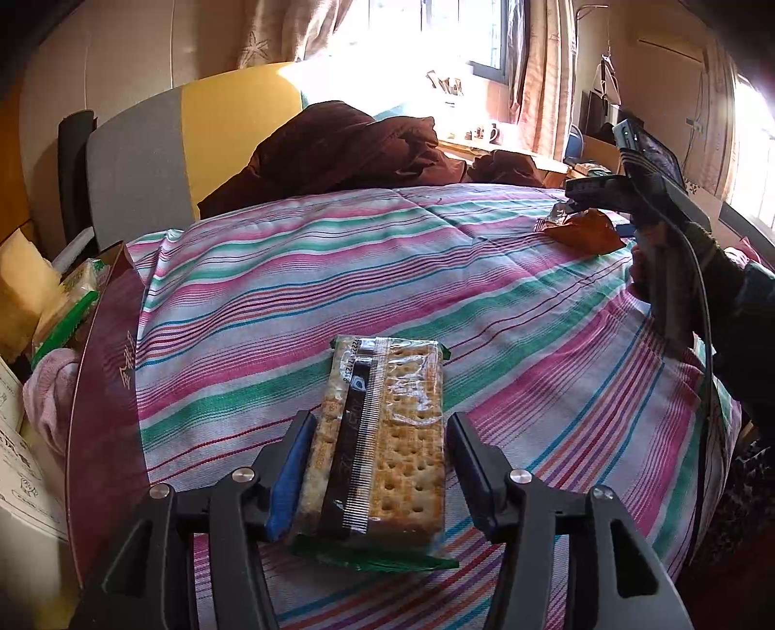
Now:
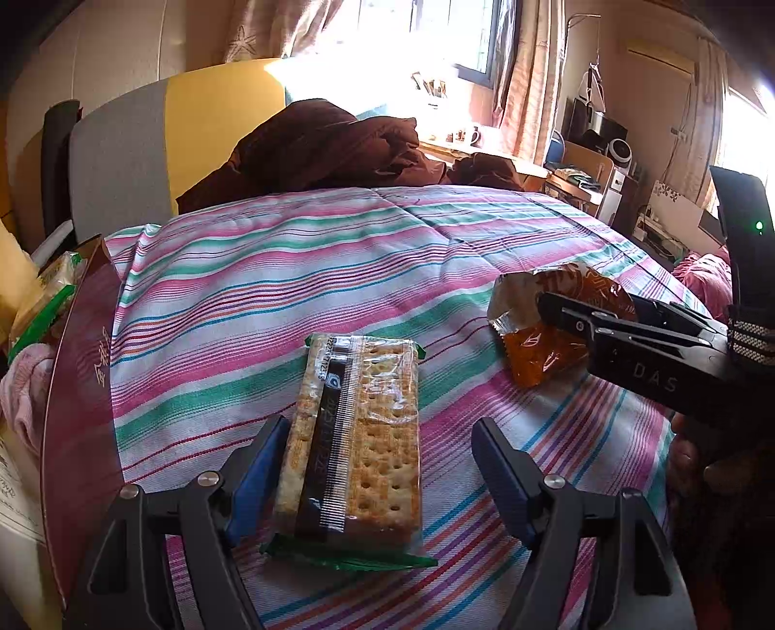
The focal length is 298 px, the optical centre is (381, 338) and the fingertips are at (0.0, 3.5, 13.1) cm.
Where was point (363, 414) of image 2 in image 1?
[387, 415]
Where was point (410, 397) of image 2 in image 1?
[434, 398]
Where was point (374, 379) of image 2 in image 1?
[399, 381]
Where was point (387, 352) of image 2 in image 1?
[412, 353]
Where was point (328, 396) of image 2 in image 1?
[353, 397]
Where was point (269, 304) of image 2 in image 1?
[293, 306]
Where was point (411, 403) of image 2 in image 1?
[436, 405]
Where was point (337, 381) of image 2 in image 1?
[362, 383]
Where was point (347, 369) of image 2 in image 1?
[372, 371]
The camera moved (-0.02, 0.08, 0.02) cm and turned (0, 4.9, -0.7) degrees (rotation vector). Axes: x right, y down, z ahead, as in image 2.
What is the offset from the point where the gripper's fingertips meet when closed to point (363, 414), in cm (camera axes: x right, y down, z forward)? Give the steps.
Match in image 1: (387, 415)
Lens distortion: small
Corrected for the turn = (387, 415) rotated by (0, -4.9, 0.7) degrees = (361, 415)
Shift in x = 361 - 363 = -2 px, too small to triangulate
Estimated depth ~ 10.8 cm
Right of the camera = (x - centre x) * depth / focal length = (363 - 381) * 10.8 / 298 = -0.7 cm
Down from the camera = (y - centre y) * depth / focal length = (414 - 338) * 10.8 / 298 = 2.8 cm
Offset = (right, down, depth) - fingertips = (-0.7, 2.8, 10.8) - (0.0, 3.5, 13.1) = (-0.7, -0.7, -2.3) cm
Between the fingers? maybe
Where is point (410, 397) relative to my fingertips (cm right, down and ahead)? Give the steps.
Match in image 1: (434, 398)
Lens distortion: small
Corrected for the turn = (434, 398) rotated by (0, -4.9, 0.7) degrees = (407, 398)
Shift in x = 407 - 410 = -3 px, too small to triangulate
Estimated depth ~ 11.5 cm
Right of the camera = (x - centre x) * depth / focal length = (410 - 381) * 11.5 / 298 = 1.1 cm
Down from the camera = (y - centre y) * depth / focal length = (397 - 338) * 11.5 / 298 = 2.3 cm
Offset = (right, down, depth) - fingertips = (1.1, 2.3, 11.5) - (0.0, 3.5, 13.1) = (1.1, -1.2, -1.6) cm
Between the fingers? maybe
